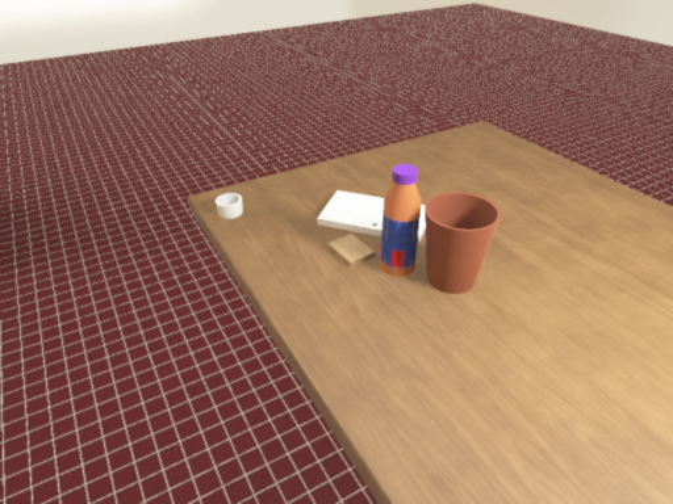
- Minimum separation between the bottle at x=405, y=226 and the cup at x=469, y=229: 6 millimetres
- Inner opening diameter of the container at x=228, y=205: 35 millimetres
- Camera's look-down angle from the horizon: 36 deg
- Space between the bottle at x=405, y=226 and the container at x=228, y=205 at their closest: 250 millimetres
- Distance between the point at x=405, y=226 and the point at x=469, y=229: 93 millimetres
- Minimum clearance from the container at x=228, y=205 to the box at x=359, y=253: 169 millimetres
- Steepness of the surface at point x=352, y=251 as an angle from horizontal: 0 deg
